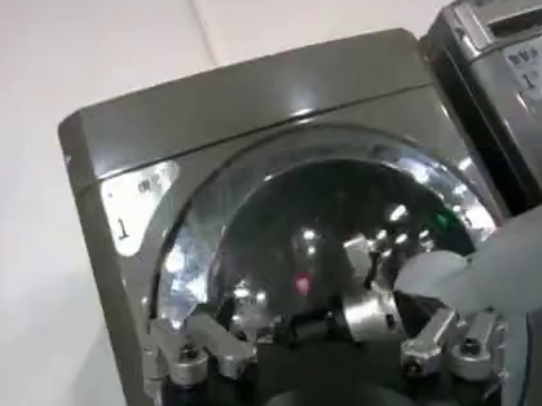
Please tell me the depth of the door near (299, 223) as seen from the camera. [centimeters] 71.5 cm
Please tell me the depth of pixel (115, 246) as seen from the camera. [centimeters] 67.4 cm
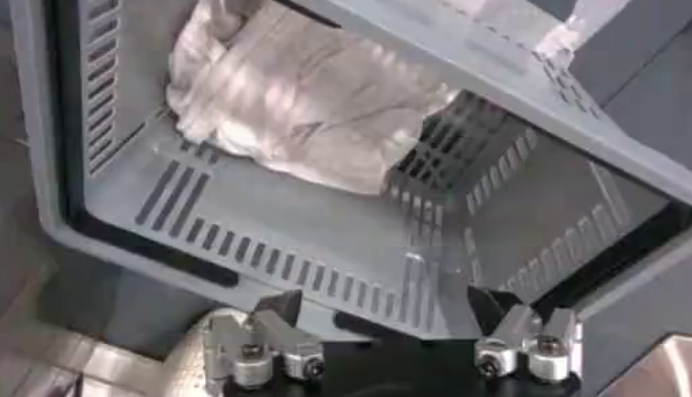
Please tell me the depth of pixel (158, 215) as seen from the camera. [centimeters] 45.2 cm
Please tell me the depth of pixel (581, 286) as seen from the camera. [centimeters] 40.8 cm
